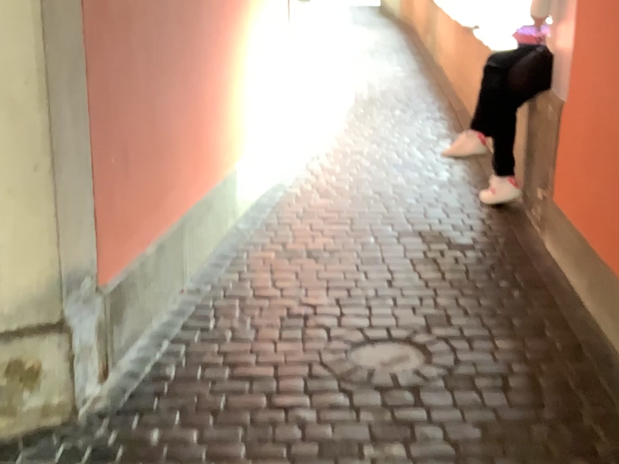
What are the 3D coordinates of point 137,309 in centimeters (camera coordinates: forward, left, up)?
(318, 56, -25)

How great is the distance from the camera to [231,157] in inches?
173

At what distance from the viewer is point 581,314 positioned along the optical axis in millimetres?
3471

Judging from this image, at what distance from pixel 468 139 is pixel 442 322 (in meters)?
1.55

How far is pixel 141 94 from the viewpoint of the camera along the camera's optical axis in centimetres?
313

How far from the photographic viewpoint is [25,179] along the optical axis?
2.49m

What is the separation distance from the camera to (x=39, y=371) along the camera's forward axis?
262 cm

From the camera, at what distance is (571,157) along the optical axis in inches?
152

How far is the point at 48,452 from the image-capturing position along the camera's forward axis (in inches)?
103

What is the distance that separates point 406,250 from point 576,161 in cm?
85

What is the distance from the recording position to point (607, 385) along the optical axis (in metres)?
2.92

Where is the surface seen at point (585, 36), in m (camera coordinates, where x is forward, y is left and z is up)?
(3.71, -1.08, 0.77)

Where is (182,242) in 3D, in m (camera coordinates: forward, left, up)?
(3.64, 0.48, -0.04)

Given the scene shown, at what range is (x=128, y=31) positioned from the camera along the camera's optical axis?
9.75 ft
